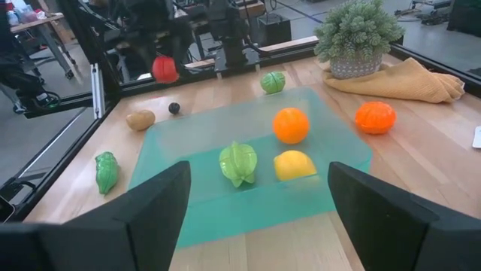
I need the width of the orange at pixel x=291, y=120.
Answer: The orange at pixel x=291, y=120 is approximately 52 millimetres in width.
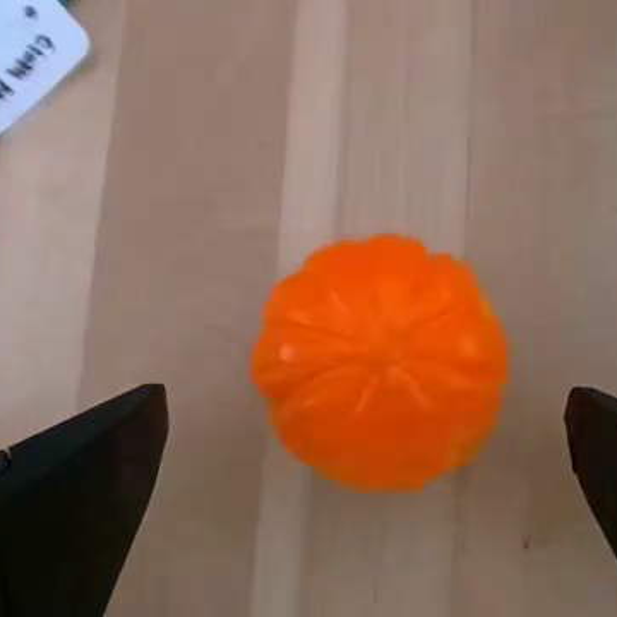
I need the width of the ribbed orange fruit at pixel x=379, y=359.
Answer: The ribbed orange fruit at pixel x=379, y=359 is approximately 46 millimetres in width.
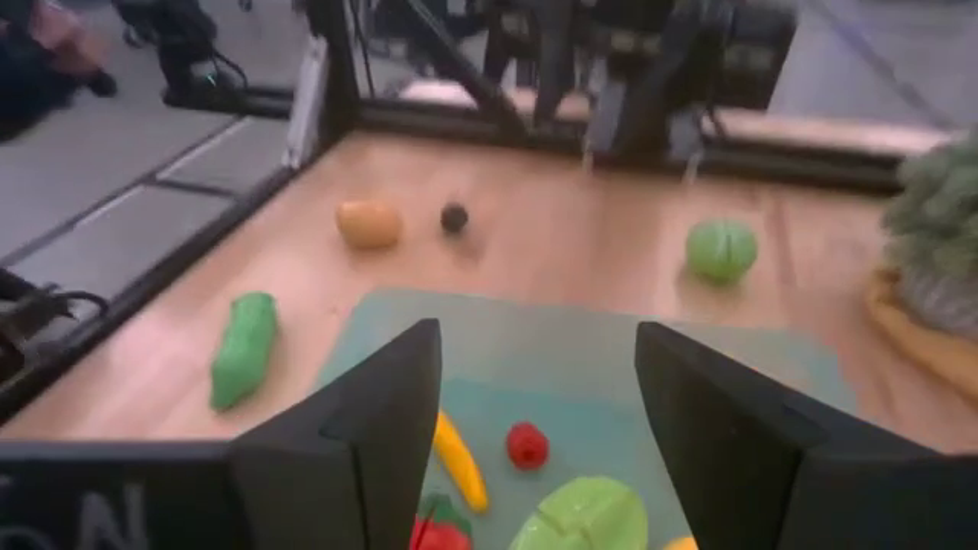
I need the width of the red berry at pixel x=527, y=445.
Answer: The red berry at pixel x=527, y=445 is approximately 22 millimetres in width.
